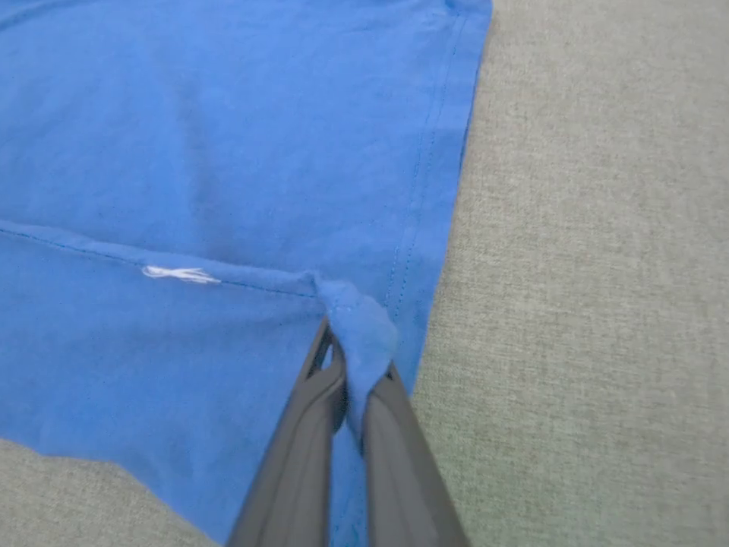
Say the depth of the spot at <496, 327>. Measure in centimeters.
14.2 cm
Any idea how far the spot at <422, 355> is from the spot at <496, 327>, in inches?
1.2 in
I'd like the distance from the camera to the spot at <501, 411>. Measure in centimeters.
13.3 cm
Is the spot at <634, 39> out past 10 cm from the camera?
Yes
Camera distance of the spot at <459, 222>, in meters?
0.157 m
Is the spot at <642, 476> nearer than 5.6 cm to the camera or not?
No
